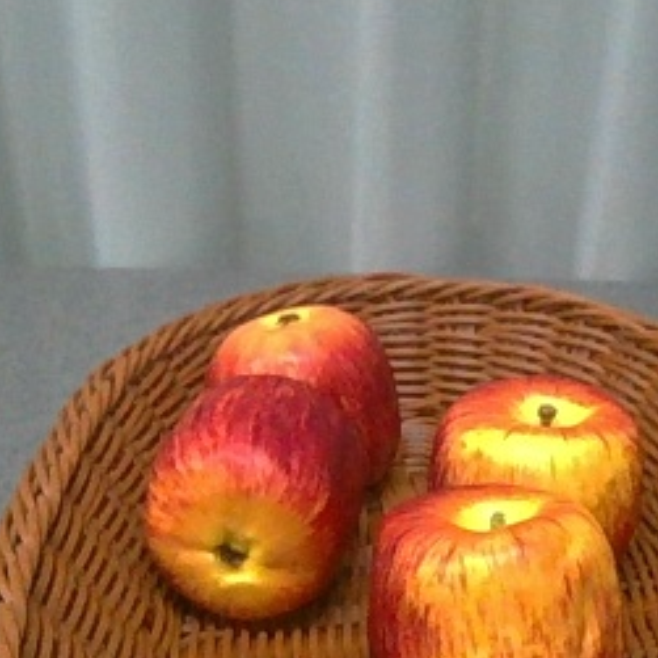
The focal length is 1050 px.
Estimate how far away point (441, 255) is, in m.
0.673
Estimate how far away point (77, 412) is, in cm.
34.4
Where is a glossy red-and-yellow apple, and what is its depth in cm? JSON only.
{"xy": [326, 347], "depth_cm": 36.3}
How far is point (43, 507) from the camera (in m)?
0.291
